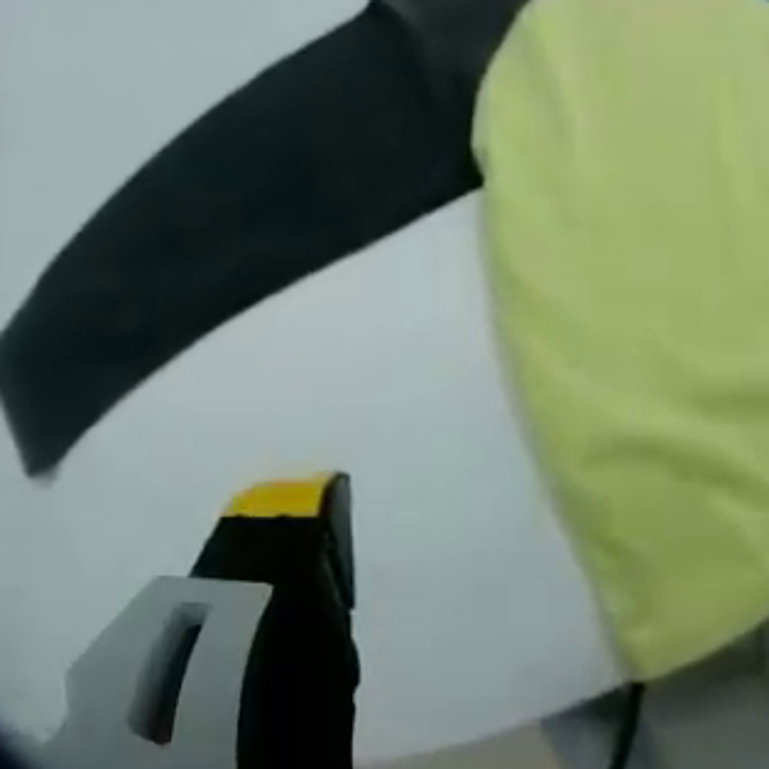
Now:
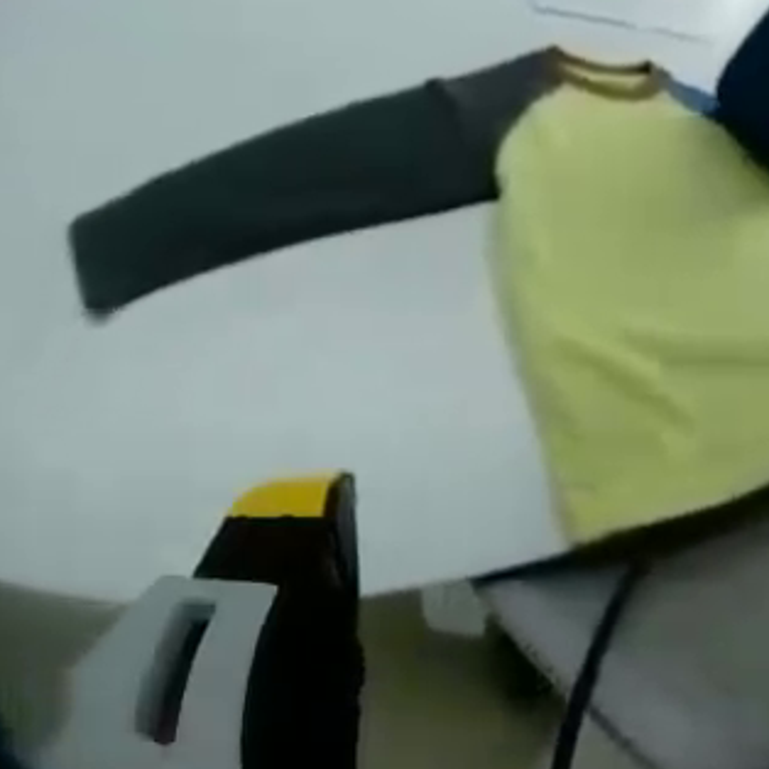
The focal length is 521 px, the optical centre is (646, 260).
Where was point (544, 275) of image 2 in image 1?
[558, 307]
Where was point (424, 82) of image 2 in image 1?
[368, 5]
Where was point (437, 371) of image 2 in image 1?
[431, 485]
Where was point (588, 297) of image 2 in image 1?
[624, 330]
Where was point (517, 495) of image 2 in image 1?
[558, 626]
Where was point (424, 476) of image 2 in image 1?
[445, 623]
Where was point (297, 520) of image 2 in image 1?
on the gripper
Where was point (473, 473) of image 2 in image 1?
[502, 610]
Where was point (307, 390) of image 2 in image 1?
hidden
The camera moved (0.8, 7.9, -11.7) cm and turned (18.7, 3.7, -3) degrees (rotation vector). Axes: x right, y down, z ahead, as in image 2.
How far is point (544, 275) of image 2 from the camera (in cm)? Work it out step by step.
Match in image 1: (558, 307)
Lens distortion: small
With the camera's turn undone = (558, 307) rotated by (-18.7, -3.7, 3) degrees = (506, 486)
Shift in y = 486 - 275 = 211 px
Pixels from centre = 486 - 260 = 226 px
Depth = (focal length · move down - pixels from centre · move ahead) / shift = (521 · 7.9 - 226 · (-11.7)) / 211 = (4115.9 - (-2644.2)) / 211 = 6760.1 / 211 = 32.0 cm
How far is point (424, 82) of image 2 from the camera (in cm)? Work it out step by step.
Match in image 1: (368, 5)
Lens distortion: too large to triangulate
Estimated depth ≈ 40.5 cm
